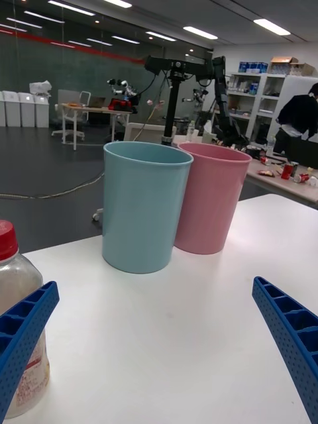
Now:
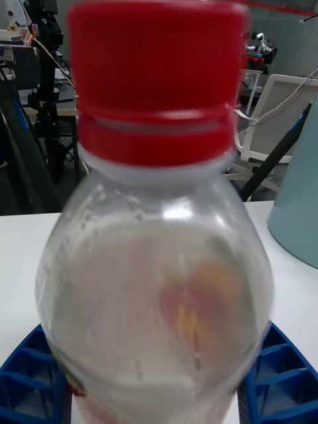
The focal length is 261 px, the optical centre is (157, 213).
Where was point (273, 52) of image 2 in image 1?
[137, 96]
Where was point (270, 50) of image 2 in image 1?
[135, 94]
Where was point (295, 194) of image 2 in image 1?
[107, 229]
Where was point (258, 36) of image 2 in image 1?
[122, 83]
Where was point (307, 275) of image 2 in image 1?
[121, 276]
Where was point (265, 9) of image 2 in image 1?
[125, 61]
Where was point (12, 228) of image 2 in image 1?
out of view
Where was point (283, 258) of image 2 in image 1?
[108, 269]
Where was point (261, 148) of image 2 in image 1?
hidden
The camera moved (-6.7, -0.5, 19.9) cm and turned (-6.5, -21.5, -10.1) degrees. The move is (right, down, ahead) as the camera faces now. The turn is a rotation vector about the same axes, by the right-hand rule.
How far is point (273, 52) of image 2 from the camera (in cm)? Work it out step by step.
Match in image 1: (137, 96)
Lens distortion: small
Corrected for the turn = (137, 96) rotated by (6.5, 21.5, 10.1) degrees = (266, 57)
Disparity in x = 266 - 273 = -7 px, too small to triangulate
Estimated depth ≈ 487.6 cm
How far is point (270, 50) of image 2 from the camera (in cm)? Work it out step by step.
Match in image 1: (135, 94)
Lens distortion: small
Corrected for the turn = (135, 94) rotated by (6.5, 21.5, 10.1) degrees = (264, 55)
Disparity in x = 264 - 270 = -6 px, too small to triangulate
Estimated depth ≈ 478.3 cm
